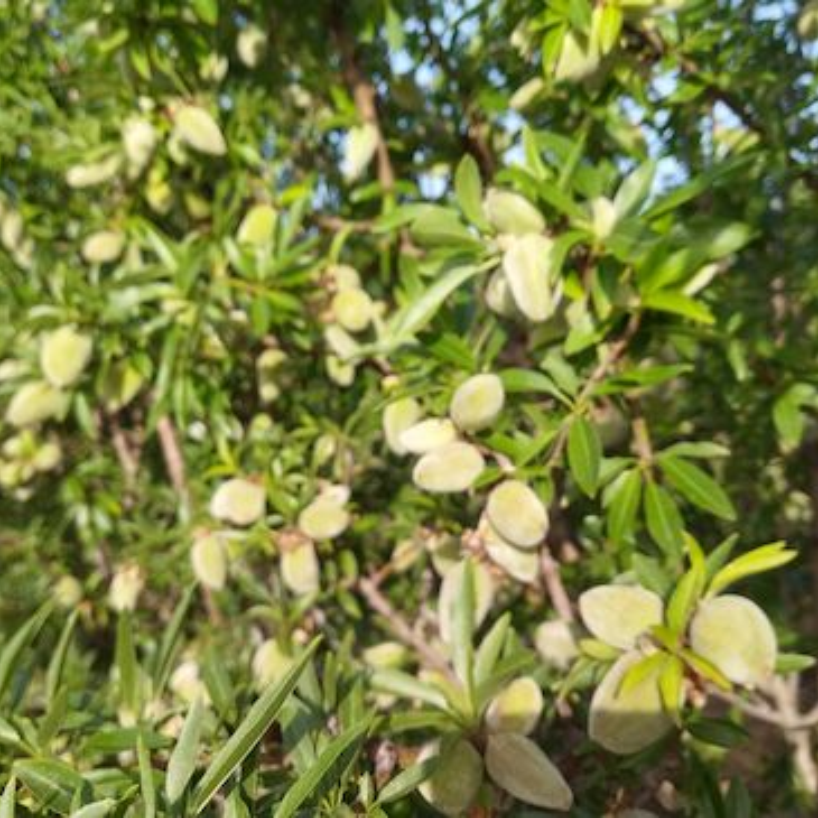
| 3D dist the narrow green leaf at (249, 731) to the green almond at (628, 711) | 6.7 inches |
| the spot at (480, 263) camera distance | 25.8 inches |
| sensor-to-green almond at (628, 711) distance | 21.5 inches |
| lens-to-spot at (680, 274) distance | 24.2 inches |
